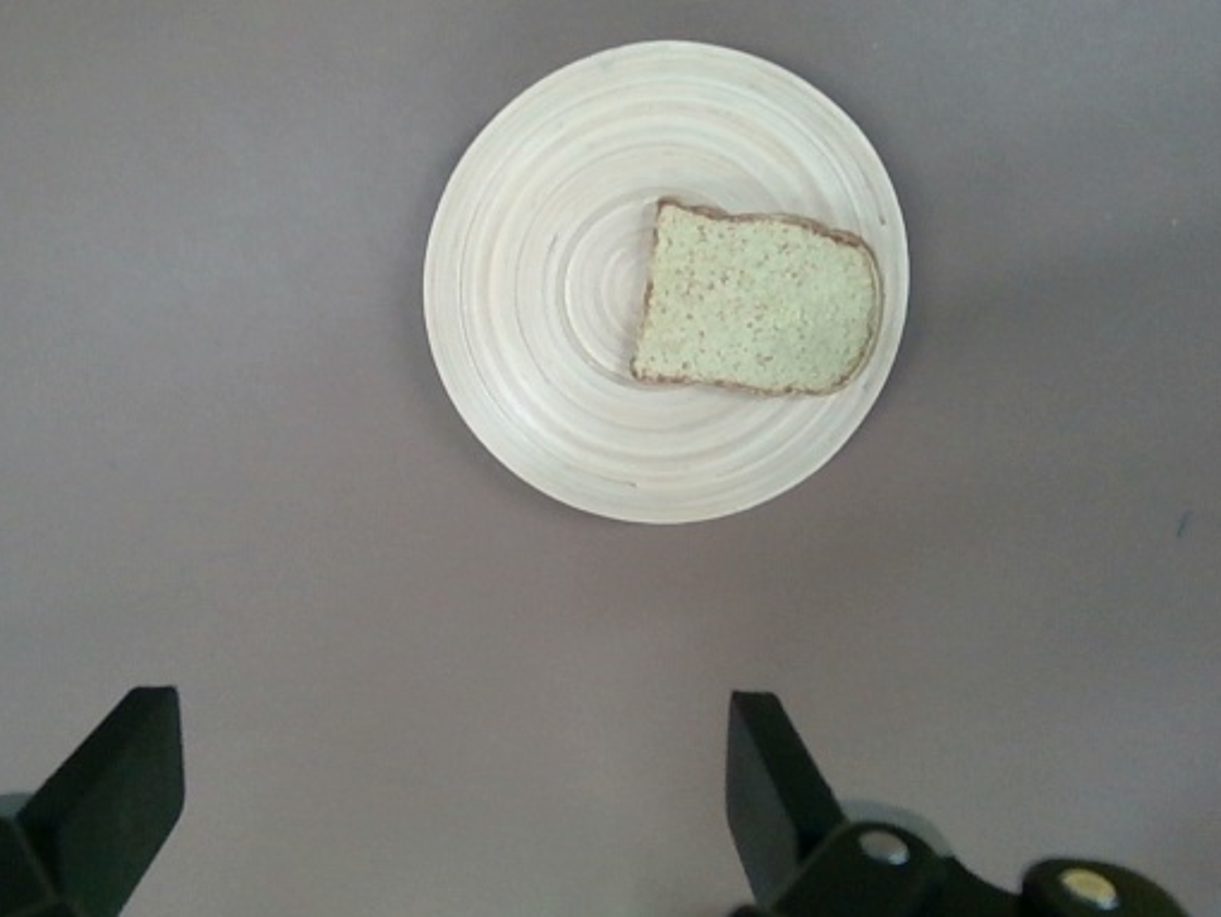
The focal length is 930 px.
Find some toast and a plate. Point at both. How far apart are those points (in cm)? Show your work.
Toast: at (757, 302), depth ≈ 58.3 cm
Plate: at (530, 290), depth ≈ 61.8 cm
Offset in the image plane ≈ 14.3 cm
Depth offset = 61.8 − 58.3 = 3.5 cm
Total distance = √(offset in the image plane² + depth offset²) = √(14.3² + 3.5²) = 14.7 cm
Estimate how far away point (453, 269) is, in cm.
60.5
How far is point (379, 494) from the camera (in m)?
0.676
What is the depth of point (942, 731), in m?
0.668
